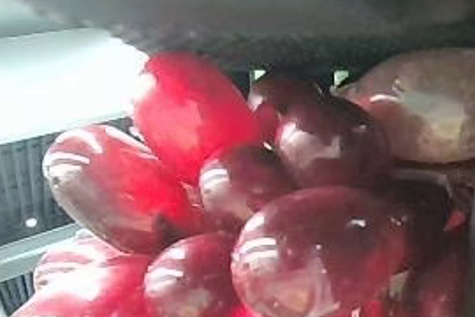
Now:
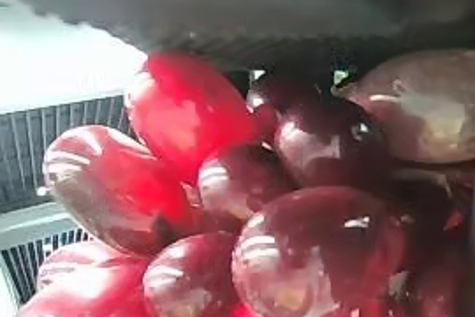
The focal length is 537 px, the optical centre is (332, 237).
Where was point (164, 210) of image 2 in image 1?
moved
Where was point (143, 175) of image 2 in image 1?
moved
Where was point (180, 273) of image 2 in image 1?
moved
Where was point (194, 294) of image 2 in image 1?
moved
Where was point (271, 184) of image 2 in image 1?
moved
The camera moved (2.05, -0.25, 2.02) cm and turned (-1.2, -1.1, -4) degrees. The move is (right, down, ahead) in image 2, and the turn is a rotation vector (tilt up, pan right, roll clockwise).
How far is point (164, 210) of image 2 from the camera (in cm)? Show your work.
Match in image 1: it moved, so can't triangulate
Depth ≈ 9.3 cm
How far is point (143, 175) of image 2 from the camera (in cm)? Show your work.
Match in image 1: it moved, so can't triangulate
Depth ≈ 9.2 cm
